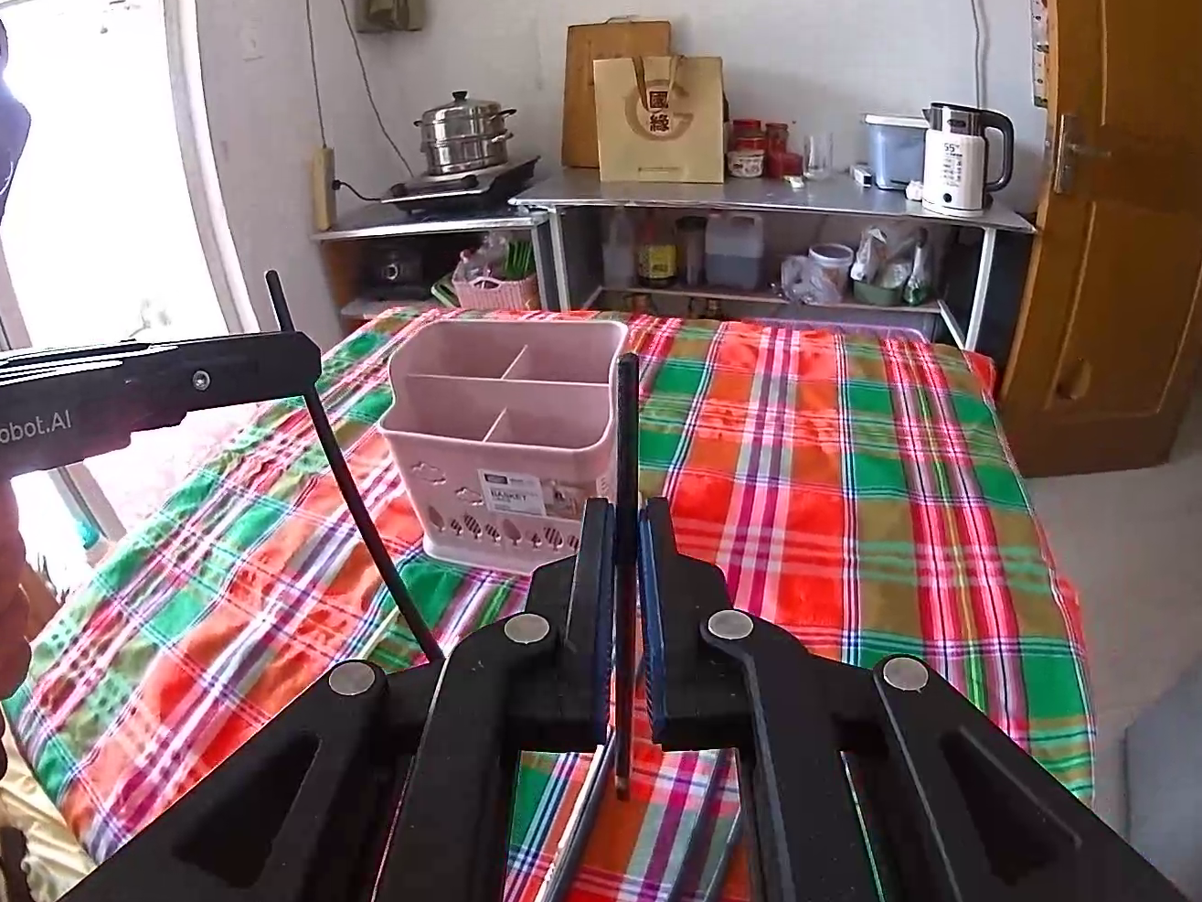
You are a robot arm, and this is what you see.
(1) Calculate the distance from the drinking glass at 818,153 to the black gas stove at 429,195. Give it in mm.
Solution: 1018
